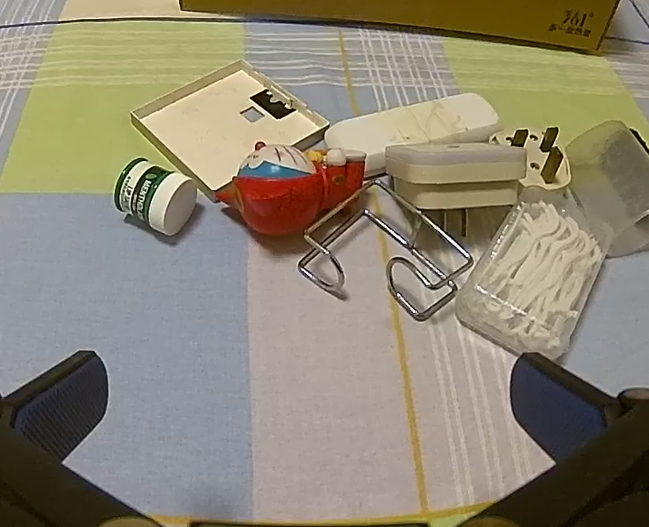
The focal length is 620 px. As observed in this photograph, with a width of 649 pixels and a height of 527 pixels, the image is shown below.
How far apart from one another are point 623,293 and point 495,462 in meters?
0.130

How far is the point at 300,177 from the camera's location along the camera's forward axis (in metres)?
0.290

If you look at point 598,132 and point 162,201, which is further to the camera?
point 598,132

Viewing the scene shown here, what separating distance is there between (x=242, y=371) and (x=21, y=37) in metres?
0.315

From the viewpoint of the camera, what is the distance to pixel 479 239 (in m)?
0.332

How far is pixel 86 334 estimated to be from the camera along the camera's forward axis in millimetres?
277

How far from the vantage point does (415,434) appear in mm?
266

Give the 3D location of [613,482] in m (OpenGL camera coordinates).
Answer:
(0.038, -0.029, -0.071)

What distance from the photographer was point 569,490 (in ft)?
0.230

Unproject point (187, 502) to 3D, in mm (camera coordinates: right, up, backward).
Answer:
(-56, -100, -239)

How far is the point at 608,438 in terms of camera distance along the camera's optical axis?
81 mm

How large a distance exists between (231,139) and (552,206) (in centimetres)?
18.9

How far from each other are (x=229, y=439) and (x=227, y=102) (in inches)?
8.51

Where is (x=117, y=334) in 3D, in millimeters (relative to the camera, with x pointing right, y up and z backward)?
(-97, -35, -280)

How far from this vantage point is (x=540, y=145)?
35.2 cm

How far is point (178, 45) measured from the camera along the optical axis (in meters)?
0.408

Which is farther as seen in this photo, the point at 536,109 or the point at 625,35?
the point at 625,35

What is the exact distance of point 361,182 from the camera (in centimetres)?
31.6

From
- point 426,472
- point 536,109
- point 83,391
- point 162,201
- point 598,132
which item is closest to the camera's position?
point 83,391

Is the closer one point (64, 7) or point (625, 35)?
point (64, 7)

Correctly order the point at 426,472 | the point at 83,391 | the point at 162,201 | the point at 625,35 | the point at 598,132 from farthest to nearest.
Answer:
the point at 625,35 → the point at 598,132 → the point at 162,201 → the point at 426,472 → the point at 83,391

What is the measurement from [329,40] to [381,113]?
0.102 m

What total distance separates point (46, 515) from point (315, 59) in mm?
391
